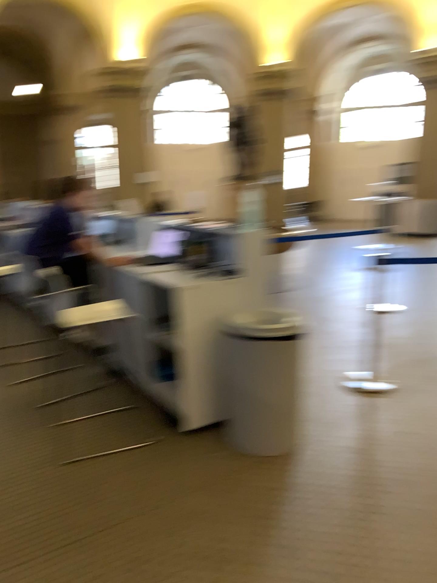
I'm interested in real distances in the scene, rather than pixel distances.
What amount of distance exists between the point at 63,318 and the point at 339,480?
1638 millimetres

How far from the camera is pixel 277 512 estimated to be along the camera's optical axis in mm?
2197

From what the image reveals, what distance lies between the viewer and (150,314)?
11.0 feet

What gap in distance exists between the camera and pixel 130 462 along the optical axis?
2588 mm

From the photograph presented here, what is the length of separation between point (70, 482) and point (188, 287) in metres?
1.19

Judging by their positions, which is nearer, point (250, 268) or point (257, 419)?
point (257, 419)

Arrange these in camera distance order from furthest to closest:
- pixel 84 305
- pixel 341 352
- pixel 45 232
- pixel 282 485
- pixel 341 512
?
pixel 341 352
pixel 45 232
pixel 84 305
pixel 282 485
pixel 341 512

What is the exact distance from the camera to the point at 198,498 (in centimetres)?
229

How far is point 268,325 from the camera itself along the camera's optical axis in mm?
2645

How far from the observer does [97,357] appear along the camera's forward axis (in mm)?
4055

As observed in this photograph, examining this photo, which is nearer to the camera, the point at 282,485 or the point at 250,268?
the point at 282,485

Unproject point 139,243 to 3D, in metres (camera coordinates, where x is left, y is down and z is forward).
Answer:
(0.72, -0.41, 4.32)

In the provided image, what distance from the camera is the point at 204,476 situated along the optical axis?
97.3 inches

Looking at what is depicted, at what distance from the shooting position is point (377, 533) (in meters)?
2.07

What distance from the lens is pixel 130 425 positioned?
2.98m

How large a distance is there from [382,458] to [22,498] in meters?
1.84

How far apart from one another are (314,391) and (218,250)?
1.22m

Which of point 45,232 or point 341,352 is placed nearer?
point 45,232

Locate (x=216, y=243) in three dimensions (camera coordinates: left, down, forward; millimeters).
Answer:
(24, -340, 3594)

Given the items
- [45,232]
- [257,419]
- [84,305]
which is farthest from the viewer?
[45,232]

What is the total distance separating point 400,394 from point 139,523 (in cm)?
209

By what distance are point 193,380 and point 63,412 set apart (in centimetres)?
96

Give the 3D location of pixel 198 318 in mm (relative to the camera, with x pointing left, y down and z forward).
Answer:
(123, 166, 2789)
